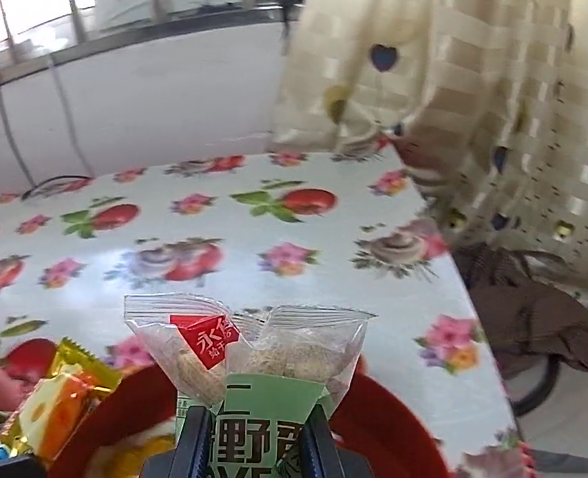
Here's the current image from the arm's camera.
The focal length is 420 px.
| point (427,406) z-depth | 10.1 inches. |
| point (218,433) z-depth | 3.8 inches. |
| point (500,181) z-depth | 24.3 inches. |
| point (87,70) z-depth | 23.9 inches. |
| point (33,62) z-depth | 23.3 inches. |
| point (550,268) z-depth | 27.9 inches. |
